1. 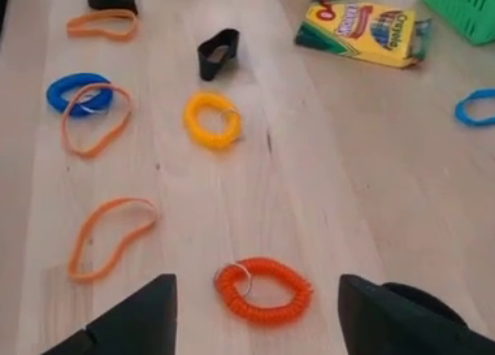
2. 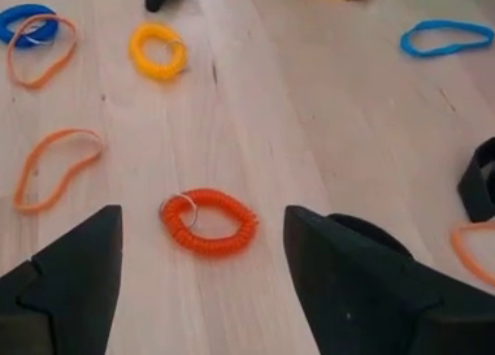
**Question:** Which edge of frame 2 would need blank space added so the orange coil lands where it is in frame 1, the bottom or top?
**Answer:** top

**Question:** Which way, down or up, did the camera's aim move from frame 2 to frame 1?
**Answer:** up

